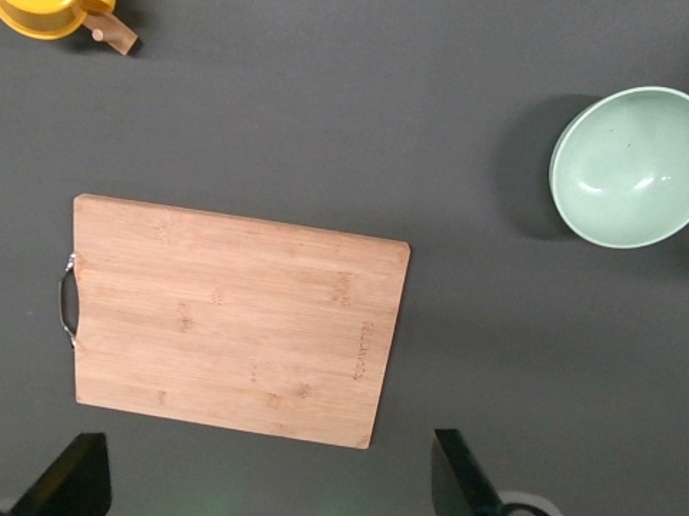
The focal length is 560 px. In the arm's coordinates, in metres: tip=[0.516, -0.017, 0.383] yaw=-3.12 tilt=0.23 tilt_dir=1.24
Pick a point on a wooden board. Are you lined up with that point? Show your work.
Wooden board: pixel (227, 322)
Where the gripper would land: (328, 201)
Offset right in the picture ≈ -0.103 m
Offset up in the picture ≈ -0.123 m
Picture right, in the arm's axes = (cos(yaw), sin(yaw)) = (cos(-3.12), sin(-3.12)) = (-1.000, -0.022)
Picture up, in the arm's axes = (-sin(yaw), cos(yaw)) = (0.022, -1.000)
Move = offset right × picture right + offset up × picture up = -0.103 × (-1.000, -0.022) + (-0.123) × (0.022, -1.000) = (0.100, 0.125) m
New position = tip + move = (0.516, -0.017) + (0.100, 0.125) = (0.616, 0.108) m
Distance to move = √(0.100² + 0.125²) = 0.160 m
Lined up (within 0.02 m)? 0.160 ≥ 0.02, so no
